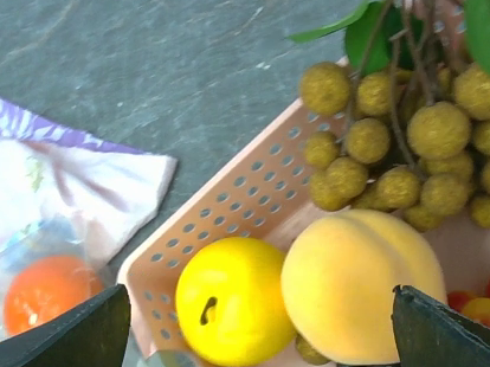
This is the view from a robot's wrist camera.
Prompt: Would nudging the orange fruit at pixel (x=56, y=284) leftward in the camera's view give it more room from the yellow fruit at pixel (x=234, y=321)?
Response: yes

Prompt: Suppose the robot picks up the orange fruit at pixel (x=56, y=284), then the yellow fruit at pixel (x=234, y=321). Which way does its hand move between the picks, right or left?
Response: right

